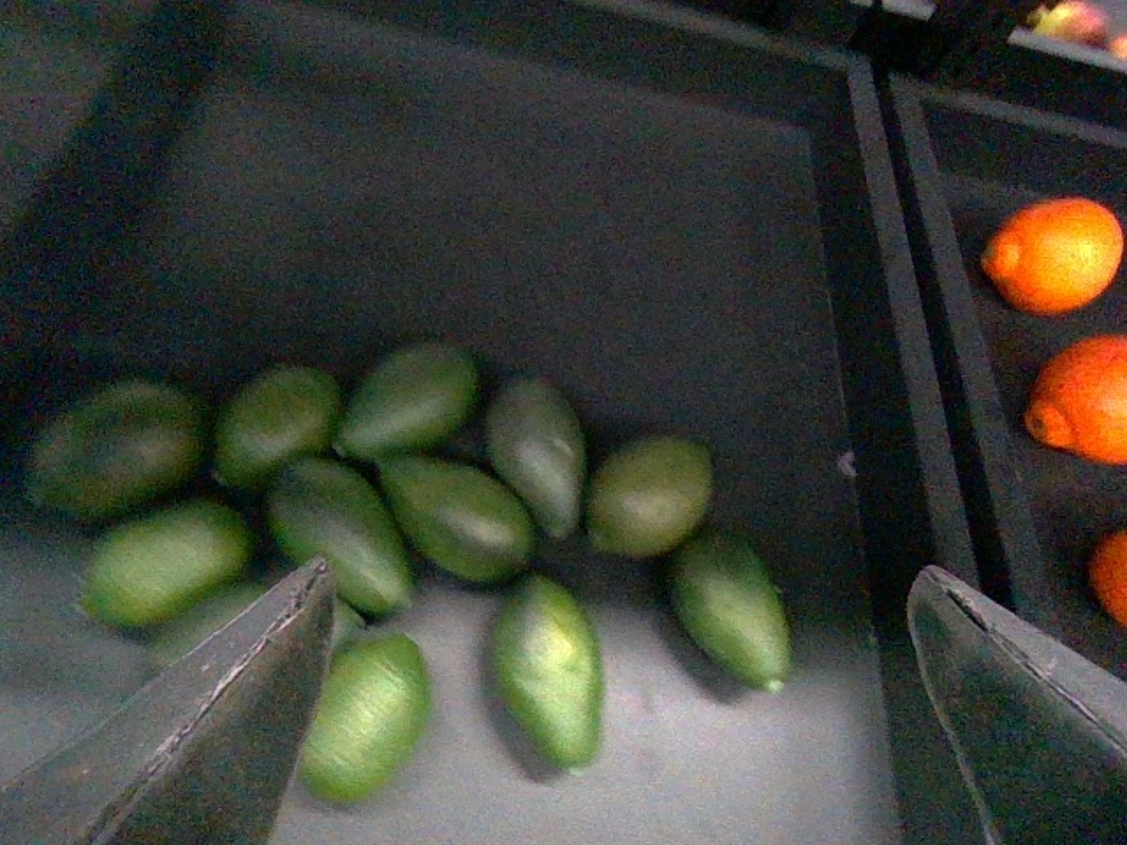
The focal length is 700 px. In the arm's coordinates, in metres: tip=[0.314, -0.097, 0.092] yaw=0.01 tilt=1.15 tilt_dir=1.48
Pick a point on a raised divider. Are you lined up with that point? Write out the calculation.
Raised divider: pixel (898, 352)
Going straight down, the gripper lands at: (438, 821)
Offset right in the picture ≈ 0.277 m
Offset up in the picture ≈ 0.284 m
Picture right, in the arm's axes = (cos(yaw), sin(yaw)) = (cos(0.01), sin(0.01)) = (1.000, 0.010)
Picture up, in the arm's axes = (-sin(yaw), cos(yaw)) = (-0.010, 1.000)
Move = offset right × picture right + offset up × picture up = 0.277 × (1.000, 0.010) + 0.284 × (-0.010, 1.000) = (0.274, 0.287) m
Goal = tip + move = (0.314, -0.097) + (0.274, 0.287) = (0.588, 0.190) m
Distance to move = √(0.274² + 0.287²) = 0.397 m
Lined up (within 0.02 m)? 0.397 ≥ 0.02, so no
